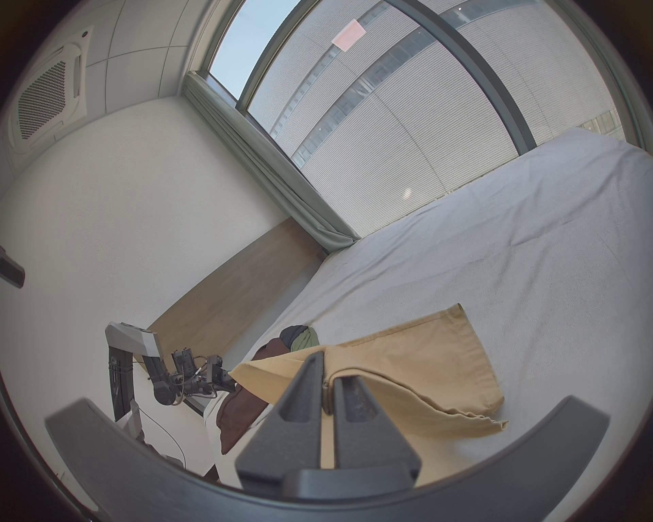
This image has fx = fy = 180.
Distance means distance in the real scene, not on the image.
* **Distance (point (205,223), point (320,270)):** 88.9 centimeters
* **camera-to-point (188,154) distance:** 108.1 centimeters
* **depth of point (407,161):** 95.9 centimeters
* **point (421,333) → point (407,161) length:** 106.2 centimeters
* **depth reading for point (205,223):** 105.7 centimeters
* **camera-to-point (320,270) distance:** 130.5 centimeters
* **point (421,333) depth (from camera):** 31.7 centimeters
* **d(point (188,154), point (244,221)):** 79.5 centimeters
